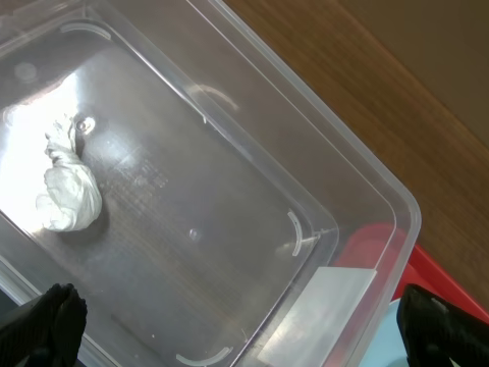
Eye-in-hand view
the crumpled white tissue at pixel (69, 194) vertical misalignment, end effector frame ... Down: 2.5 cm
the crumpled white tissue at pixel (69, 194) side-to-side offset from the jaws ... Left: 10.8 cm
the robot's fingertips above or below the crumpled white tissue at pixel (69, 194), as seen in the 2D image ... Below
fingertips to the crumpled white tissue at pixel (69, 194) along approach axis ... 11.3 cm
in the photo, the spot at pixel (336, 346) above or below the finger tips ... Below
